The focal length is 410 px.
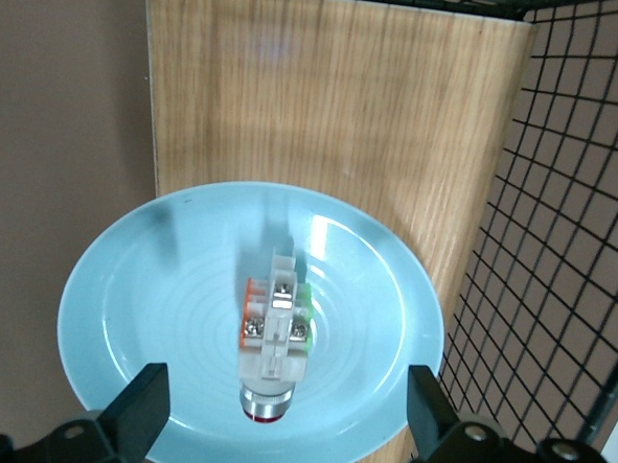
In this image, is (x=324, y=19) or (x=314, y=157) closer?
(x=324, y=19)

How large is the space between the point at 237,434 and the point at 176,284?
106mm

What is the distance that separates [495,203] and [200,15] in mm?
151

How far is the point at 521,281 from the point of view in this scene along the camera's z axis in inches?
6.60

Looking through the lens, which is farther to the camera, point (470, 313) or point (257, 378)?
point (470, 313)

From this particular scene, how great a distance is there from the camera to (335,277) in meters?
0.20

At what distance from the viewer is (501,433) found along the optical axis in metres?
0.10

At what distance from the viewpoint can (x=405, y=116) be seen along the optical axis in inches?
6.86

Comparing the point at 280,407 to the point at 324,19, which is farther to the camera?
the point at 280,407

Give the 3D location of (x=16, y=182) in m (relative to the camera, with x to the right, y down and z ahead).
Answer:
(-0.243, -0.041, 0.337)

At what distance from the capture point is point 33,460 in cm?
10.0

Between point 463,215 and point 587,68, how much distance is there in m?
0.08

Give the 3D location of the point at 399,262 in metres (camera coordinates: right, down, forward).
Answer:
(0.042, 0.015, 0.187)

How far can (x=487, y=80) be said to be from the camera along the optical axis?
169 millimetres

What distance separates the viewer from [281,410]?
19.5 centimetres

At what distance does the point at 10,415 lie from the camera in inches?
17.49

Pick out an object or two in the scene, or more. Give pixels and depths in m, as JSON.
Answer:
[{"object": "button", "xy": [275, 333], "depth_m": 0.170}, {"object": "plate", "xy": [133, 293], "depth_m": 0.197}]

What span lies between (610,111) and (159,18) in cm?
16.4
